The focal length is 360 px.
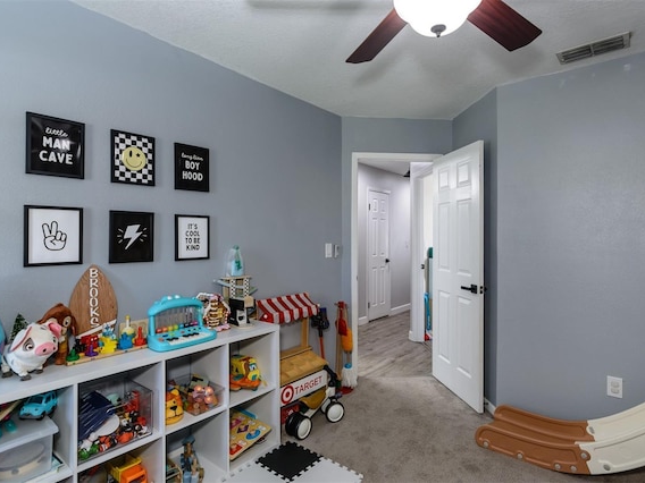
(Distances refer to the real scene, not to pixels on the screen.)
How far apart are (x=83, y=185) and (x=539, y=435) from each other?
2903 mm

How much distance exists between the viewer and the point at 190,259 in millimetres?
2230

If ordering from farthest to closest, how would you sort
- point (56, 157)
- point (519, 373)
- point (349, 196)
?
point (349, 196) → point (519, 373) → point (56, 157)

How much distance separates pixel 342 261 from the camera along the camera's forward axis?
132 inches

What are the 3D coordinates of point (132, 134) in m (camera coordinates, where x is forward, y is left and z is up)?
(1.98, 1.02, 0.57)

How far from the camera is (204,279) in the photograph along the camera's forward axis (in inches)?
91.2

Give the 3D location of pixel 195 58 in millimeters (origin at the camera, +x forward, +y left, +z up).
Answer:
(2251, 773, 1123)

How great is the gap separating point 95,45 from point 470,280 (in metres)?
2.79

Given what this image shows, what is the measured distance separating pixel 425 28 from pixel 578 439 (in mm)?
2335

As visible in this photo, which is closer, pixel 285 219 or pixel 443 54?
pixel 443 54

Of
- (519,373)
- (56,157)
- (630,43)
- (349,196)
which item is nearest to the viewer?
(56,157)

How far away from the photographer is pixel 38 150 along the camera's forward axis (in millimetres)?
1666

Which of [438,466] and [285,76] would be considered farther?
[285,76]

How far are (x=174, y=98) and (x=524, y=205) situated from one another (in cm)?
242

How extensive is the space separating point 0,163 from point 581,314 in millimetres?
3281

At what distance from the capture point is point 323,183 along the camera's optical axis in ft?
10.4

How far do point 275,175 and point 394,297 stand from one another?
4.12m

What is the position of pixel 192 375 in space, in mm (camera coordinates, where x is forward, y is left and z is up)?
(2192, 773, -802)

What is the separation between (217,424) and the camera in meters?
2.06

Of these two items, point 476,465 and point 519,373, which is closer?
point 476,465

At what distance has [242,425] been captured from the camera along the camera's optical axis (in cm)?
227

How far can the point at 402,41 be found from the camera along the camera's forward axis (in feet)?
6.76

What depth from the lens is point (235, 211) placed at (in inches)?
98.1
